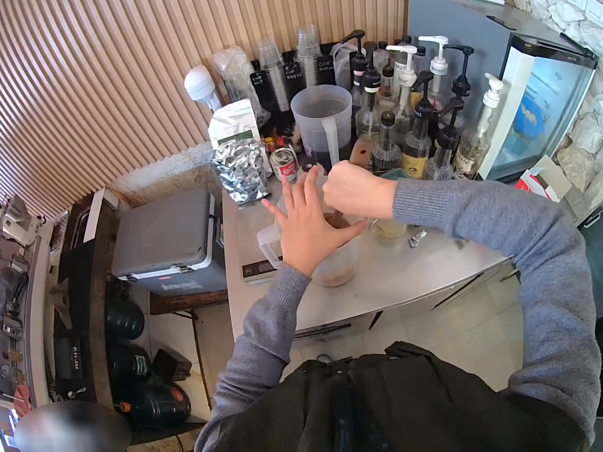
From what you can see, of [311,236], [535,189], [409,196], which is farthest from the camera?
[535,189]

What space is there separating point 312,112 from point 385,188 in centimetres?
45.2

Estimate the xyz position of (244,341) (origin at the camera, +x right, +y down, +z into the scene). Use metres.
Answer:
(-0.089, 0.176, 0.365)

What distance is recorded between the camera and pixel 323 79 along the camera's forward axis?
0.762m

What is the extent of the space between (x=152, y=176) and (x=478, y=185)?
120.3 cm

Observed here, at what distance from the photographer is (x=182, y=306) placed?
1210 mm

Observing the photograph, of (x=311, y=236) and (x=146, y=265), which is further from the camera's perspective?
(x=146, y=265)

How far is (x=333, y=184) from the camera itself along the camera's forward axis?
0.372 metres

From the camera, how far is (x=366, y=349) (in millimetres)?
1390

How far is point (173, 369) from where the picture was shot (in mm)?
1217

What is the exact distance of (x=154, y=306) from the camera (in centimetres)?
123.0

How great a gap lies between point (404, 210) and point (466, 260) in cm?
48.8

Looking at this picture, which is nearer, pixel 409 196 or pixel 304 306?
pixel 409 196

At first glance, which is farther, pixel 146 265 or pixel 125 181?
pixel 125 181

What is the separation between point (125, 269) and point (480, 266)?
1235 mm

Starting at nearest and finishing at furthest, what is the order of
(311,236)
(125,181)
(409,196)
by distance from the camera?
1. (409,196)
2. (311,236)
3. (125,181)

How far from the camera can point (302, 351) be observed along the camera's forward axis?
4.436 feet

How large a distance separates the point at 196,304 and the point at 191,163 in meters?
0.679

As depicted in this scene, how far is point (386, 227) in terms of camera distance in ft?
2.134

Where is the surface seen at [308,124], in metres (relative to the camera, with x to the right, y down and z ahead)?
(0.017, -0.268, 0.652)

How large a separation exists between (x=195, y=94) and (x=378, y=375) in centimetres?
78.0

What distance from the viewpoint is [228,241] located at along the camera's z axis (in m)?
0.747

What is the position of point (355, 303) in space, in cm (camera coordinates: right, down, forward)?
(16.6, 24.1, 77.3)
